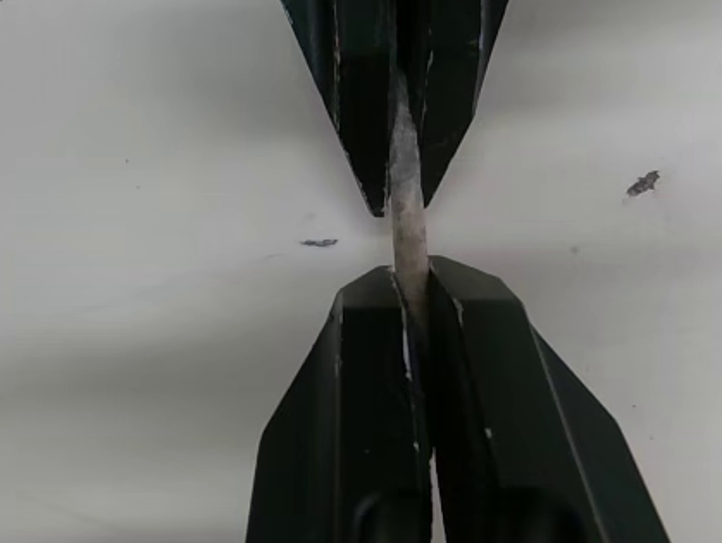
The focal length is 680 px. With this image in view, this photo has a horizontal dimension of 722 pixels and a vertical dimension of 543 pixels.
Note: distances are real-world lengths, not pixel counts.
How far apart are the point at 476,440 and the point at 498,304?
1.7 centimetres

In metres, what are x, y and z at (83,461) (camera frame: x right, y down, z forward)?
(-0.043, 0.029, 0.104)

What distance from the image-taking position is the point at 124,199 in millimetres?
108

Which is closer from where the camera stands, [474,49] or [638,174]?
[474,49]

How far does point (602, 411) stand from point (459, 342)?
0.052 feet

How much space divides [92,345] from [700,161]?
0.106 metres

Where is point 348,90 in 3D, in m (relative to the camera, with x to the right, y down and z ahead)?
(-0.002, -0.023, 0.083)

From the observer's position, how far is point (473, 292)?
79 millimetres

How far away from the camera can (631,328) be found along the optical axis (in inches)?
4.41

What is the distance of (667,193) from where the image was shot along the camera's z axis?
11.5 cm

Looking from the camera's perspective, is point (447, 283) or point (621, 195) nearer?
point (447, 283)

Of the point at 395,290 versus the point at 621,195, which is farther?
the point at 621,195

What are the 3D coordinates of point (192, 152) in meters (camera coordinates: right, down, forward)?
(-0.027, -0.019, 0.108)

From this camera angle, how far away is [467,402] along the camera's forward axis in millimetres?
68

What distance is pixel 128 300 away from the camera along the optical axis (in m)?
0.107

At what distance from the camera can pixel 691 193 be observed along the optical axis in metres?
0.115

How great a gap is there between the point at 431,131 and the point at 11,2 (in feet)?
0.239

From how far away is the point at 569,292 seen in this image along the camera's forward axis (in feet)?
0.364

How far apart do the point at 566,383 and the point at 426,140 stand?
4.0 centimetres

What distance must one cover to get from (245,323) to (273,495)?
46mm

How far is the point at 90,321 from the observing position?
0.348 ft
